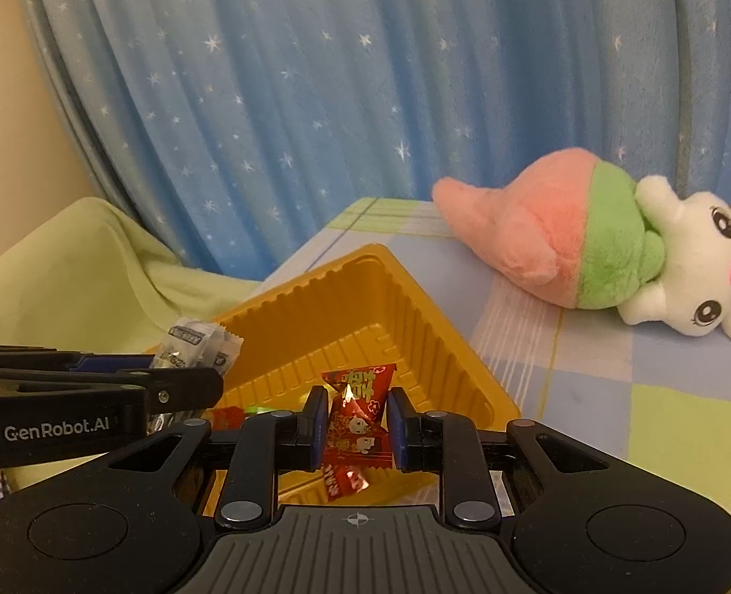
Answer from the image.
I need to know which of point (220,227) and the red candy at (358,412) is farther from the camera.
Point (220,227).
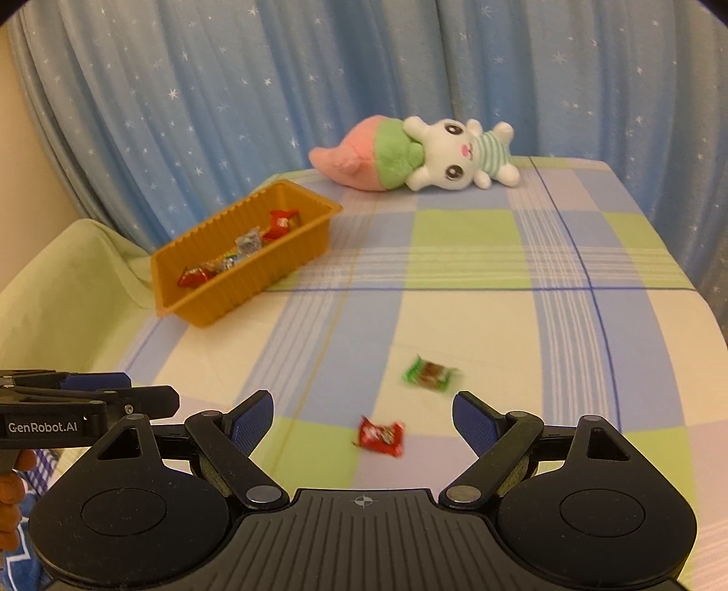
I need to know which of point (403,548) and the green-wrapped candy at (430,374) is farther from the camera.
The green-wrapped candy at (430,374).
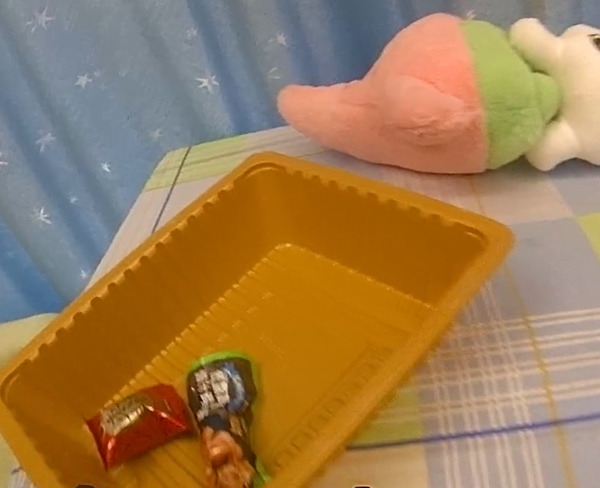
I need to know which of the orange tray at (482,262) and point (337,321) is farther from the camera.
Point (337,321).
